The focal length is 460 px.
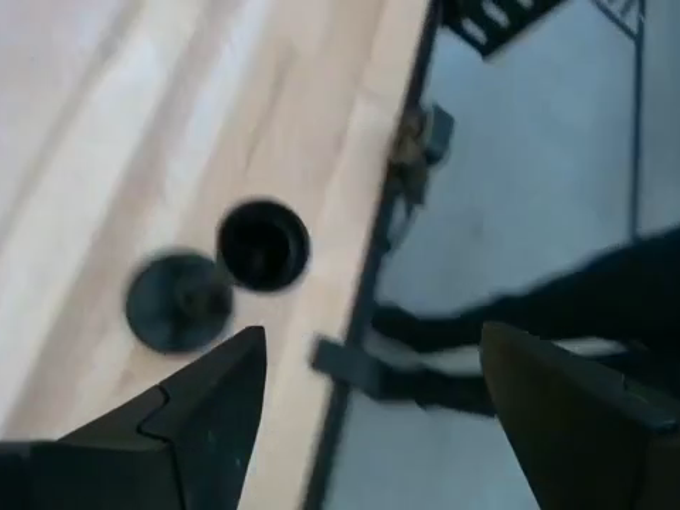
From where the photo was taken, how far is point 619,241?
2077mm

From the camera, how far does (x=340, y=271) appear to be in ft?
1.181

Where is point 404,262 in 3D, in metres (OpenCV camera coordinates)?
(0.201, 0.025, 1.450)

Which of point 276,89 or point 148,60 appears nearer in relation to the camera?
point 148,60

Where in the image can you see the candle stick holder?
(216,272)

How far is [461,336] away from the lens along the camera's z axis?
3.757 ft

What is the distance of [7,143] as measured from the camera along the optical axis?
26.8cm

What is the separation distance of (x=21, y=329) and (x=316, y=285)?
0.620ft

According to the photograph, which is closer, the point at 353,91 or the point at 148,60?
the point at 148,60

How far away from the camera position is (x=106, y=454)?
0.147 ft

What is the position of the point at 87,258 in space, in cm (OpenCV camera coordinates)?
(-15.5, 0.2, 27.6)

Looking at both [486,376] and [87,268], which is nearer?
[486,376]

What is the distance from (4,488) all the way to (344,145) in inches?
14.60

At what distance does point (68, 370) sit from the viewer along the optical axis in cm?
25.9

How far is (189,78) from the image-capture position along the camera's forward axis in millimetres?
333

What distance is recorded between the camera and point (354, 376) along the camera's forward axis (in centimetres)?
33.7

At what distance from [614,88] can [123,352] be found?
2.732m

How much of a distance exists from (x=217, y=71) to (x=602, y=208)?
2.138 metres
